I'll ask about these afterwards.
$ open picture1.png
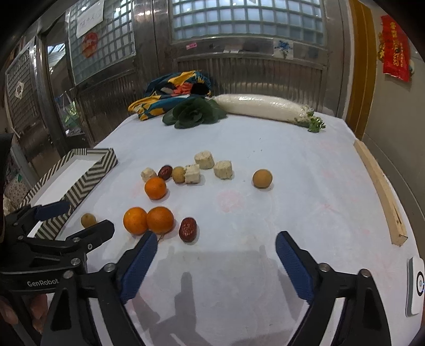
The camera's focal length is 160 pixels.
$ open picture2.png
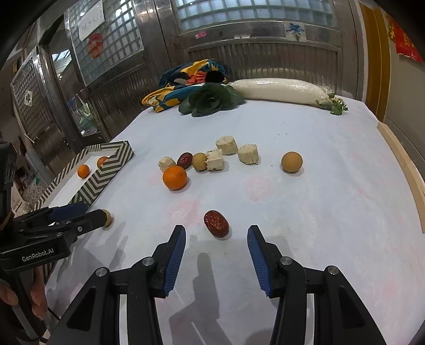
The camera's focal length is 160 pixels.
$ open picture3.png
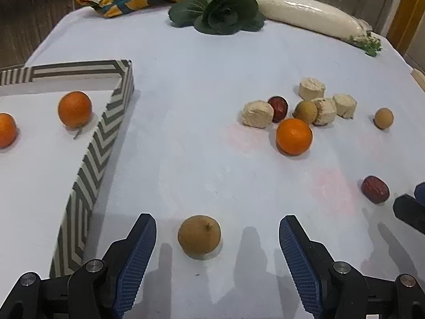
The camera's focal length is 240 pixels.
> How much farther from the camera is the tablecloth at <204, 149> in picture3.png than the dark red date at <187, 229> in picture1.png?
26 mm
